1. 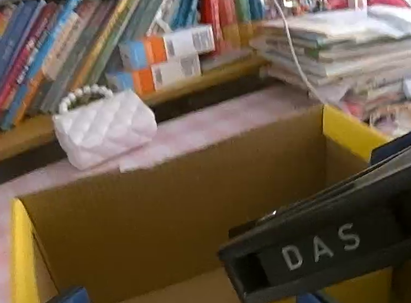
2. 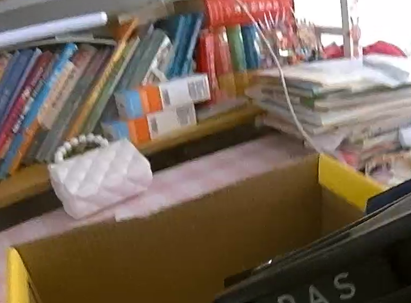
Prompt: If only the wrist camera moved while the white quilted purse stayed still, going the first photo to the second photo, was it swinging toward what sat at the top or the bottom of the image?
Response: the top

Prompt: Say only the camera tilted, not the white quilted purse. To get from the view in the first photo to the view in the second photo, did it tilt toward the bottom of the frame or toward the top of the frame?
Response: toward the top of the frame

